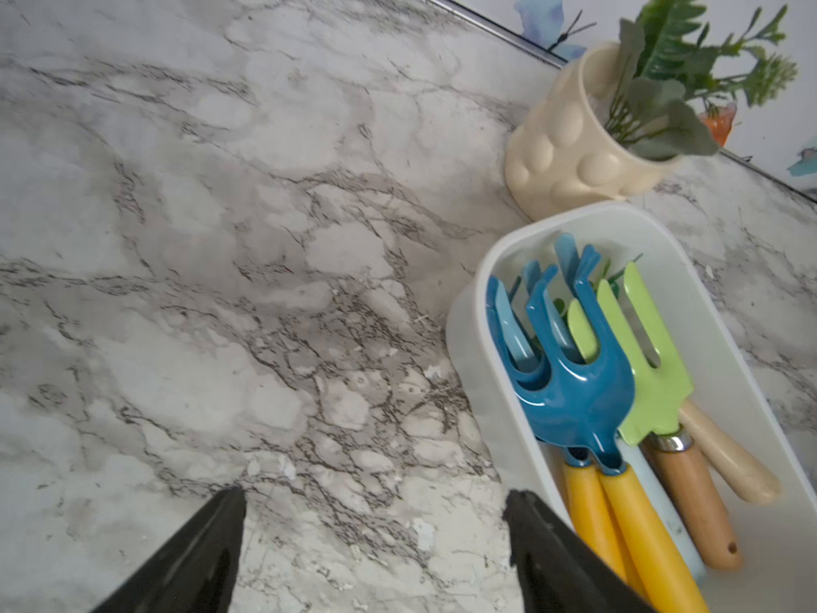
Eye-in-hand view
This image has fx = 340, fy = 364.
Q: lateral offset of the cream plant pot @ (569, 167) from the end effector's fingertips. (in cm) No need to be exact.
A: right 13 centimeters
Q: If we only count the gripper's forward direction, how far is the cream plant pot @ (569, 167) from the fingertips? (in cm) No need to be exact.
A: 18 centimeters
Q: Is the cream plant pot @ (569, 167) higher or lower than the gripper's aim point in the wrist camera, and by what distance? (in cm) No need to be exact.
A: up 7 centimeters
